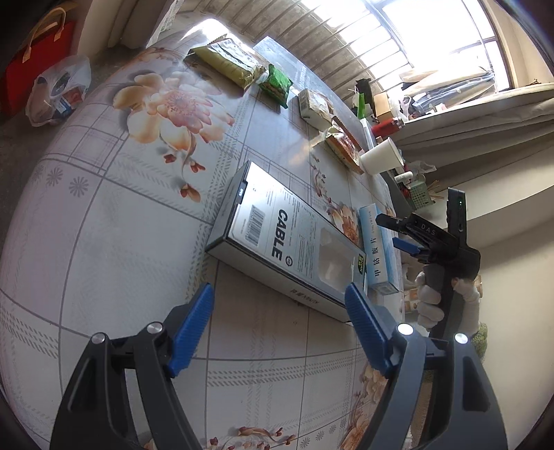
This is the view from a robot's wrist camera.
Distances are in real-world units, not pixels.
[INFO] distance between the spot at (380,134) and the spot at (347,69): 43.5 inches.
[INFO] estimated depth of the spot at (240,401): 4.8 inches.
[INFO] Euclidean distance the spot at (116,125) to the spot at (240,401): 9.2 inches.
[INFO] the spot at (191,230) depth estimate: 5.6 inches.
